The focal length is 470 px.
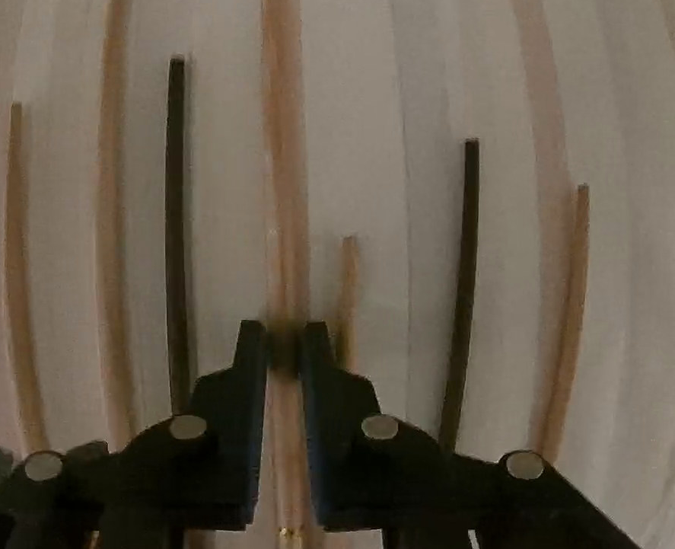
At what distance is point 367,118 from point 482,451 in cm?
9.6

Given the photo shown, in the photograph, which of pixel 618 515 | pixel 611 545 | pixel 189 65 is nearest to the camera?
pixel 611 545

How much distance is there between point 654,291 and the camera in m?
0.128

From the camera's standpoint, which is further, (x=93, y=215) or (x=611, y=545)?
(x=93, y=215)

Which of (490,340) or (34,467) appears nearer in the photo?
(34,467)

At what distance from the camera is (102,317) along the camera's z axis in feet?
0.360

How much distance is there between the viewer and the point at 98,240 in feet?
0.355

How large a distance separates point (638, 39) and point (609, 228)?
0.220 ft

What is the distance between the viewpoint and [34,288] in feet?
0.352

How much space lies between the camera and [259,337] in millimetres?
105

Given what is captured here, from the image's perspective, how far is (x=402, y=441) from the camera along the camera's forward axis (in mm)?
79

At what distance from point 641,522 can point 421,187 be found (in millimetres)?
162

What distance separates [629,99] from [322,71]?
99 mm

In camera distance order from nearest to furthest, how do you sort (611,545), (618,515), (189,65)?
1. (611,545)
2. (189,65)
3. (618,515)

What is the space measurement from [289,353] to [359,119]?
6.0 centimetres

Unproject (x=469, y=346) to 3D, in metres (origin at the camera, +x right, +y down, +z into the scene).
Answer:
(0.035, 0.019, 0.119)

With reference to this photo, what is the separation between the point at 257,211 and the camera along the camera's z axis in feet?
0.358

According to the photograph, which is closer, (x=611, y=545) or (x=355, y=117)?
(x=611, y=545)

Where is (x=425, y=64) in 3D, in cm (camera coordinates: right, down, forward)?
(2.4, -5.4, 11.3)

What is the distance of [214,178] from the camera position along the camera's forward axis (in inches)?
4.26

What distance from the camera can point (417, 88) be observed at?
0.370 ft

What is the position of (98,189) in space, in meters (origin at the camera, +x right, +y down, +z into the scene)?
(-0.061, -0.020, 0.107)

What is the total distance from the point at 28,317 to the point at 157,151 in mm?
58
